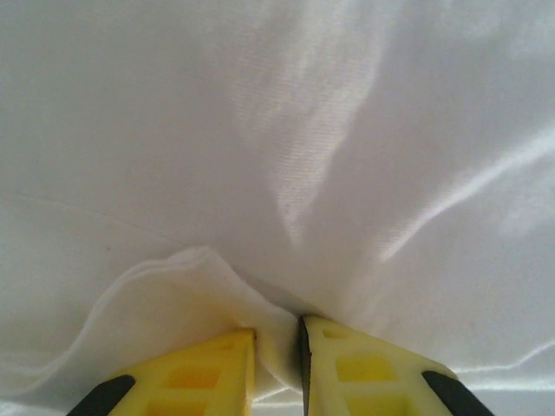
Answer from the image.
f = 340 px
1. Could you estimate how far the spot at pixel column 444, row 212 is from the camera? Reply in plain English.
In camera coordinates, the spot at pixel column 444, row 212 has a depth of 9.4 cm.
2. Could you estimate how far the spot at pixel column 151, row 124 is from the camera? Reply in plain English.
In camera coordinates, the spot at pixel column 151, row 124 has a depth of 8.1 cm.
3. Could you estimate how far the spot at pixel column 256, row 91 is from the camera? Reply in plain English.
In camera coordinates, the spot at pixel column 256, row 91 has a depth of 8.0 cm.
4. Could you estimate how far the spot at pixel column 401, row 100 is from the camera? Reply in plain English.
In camera coordinates, the spot at pixel column 401, row 100 has a depth of 8.3 cm.
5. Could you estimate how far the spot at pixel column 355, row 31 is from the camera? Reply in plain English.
In camera coordinates, the spot at pixel column 355, row 31 has a depth of 7.7 cm.
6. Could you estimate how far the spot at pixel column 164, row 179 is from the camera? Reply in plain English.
In camera coordinates, the spot at pixel column 164, row 179 has a depth of 8.6 cm.
